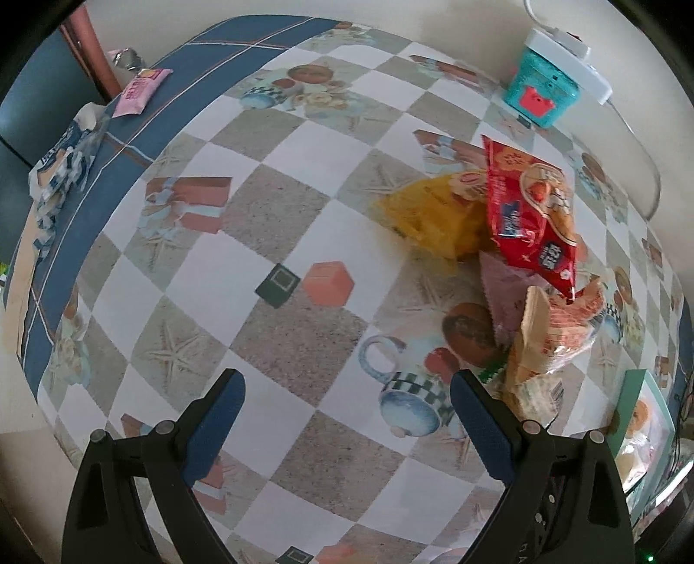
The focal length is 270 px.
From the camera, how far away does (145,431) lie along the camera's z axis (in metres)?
0.137

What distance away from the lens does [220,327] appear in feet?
0.516

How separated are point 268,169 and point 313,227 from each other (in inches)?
2.53

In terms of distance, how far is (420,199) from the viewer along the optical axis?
0.475ft

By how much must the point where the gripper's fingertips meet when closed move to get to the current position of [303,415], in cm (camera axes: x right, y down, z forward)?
(-2.6, 3.6, 1.9)

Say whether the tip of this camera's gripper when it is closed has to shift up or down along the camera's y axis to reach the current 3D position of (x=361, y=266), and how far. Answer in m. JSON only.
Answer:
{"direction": "up", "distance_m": 0.055}

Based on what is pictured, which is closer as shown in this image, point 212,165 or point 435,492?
point 435,492

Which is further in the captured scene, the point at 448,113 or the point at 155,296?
the point at 448,113

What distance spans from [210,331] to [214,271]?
4.0 cm

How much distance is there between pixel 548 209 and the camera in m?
0.098

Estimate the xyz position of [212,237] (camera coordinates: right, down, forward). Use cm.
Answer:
(-9.4, -4.3, 16.9)

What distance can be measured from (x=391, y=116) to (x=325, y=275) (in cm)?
16.3

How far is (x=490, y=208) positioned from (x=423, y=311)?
84 mm

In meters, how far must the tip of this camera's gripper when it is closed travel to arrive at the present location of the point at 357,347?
0.030

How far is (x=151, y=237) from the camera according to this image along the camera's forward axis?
0.546 ft

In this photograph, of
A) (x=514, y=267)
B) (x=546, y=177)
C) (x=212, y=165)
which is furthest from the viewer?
(x=212, y=165)

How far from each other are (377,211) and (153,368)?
0.194 meters

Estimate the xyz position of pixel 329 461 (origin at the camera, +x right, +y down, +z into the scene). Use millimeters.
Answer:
(-10, 102, 144)

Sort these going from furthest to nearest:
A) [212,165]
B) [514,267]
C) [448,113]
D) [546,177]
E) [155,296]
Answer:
[448,113]
[212,165]
[155,296]
[514,267]
[546,177]

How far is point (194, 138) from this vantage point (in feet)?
0.614

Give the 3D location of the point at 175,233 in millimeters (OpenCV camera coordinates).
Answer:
(-129, -49, 168)

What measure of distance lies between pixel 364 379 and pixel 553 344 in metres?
0.112

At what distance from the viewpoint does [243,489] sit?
135 millimetres

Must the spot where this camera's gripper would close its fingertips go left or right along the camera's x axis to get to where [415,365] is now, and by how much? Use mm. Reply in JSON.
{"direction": "right", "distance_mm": 43}

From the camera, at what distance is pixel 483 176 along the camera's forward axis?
0.456 feet

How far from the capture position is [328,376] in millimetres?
155

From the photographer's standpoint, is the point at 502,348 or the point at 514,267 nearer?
the point at 514,267
